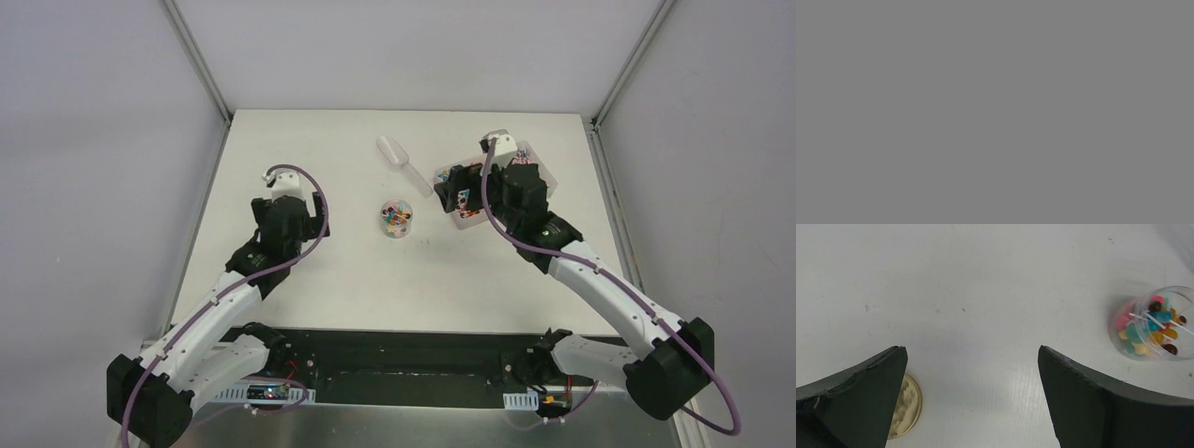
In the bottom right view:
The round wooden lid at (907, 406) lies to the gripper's left.
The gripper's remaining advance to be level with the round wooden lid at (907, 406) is 0.023 meters.
